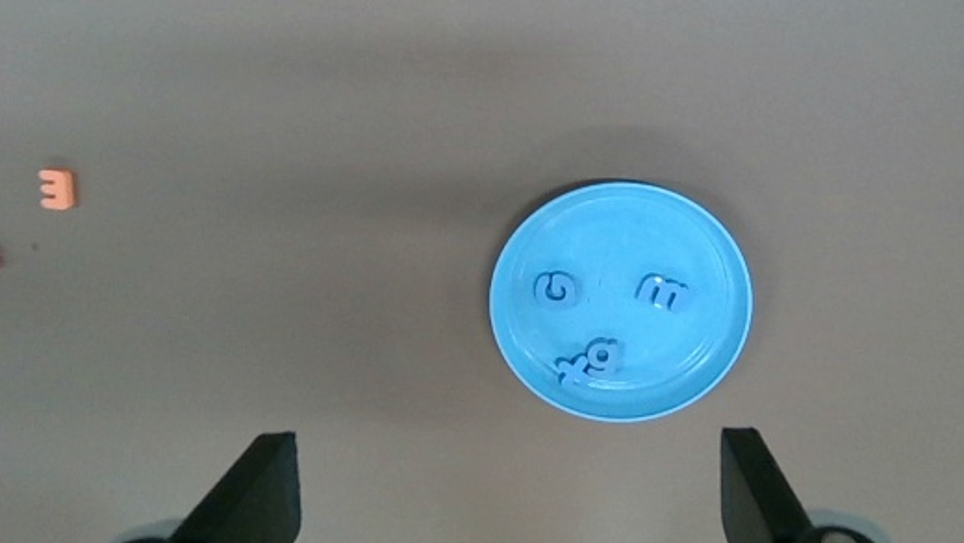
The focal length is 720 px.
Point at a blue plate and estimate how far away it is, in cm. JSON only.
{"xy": [620, 288], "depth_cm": 55.8}
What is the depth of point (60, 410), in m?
0.619
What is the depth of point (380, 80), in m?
0.528
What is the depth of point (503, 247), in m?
0.559
